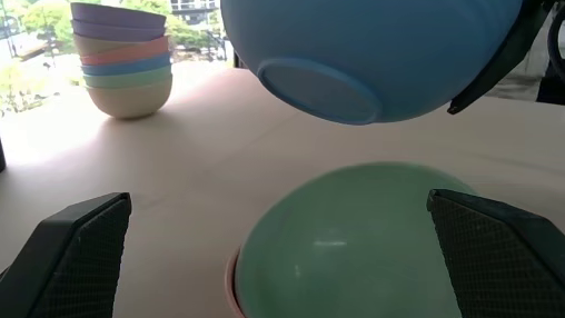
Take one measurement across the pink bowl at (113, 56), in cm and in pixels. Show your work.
True size ≈ 11.9 cm
Opposite edges: (82, 64), (168, 44)
Apparent size = sqrt((168 - 82)^2 + (64 - 44)^2) = 88 px
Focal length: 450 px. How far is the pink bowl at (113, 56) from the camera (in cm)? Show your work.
Distance = focal length * true size / apparent size = 450 * 11.9 / 88 = 60.9 cm
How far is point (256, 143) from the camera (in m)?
0.538
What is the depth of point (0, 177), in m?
0.487
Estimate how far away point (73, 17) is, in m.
0.578
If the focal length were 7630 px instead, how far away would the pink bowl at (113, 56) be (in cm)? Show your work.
Distance = focal length * true size / apparent size = 7630 * 11.9 / 88 = 1031.8 cm
